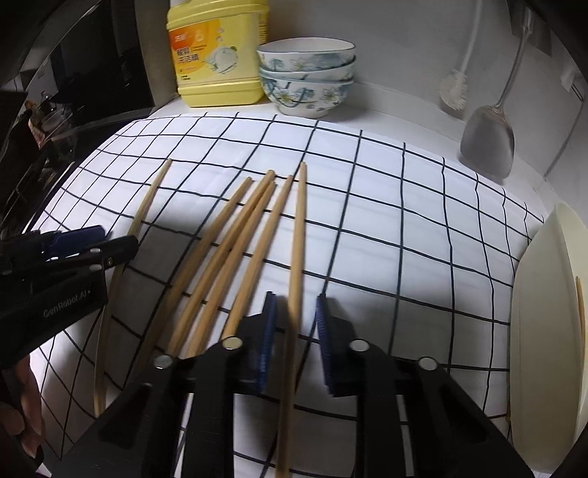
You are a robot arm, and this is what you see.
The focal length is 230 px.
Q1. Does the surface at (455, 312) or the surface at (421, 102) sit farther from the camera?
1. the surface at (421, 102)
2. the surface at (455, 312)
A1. 1

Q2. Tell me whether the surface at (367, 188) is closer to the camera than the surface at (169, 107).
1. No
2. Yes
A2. 2

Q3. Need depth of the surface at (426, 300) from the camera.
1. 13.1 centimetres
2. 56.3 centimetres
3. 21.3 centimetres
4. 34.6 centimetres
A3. 1

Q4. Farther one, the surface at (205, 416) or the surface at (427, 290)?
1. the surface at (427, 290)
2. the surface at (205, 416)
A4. 1

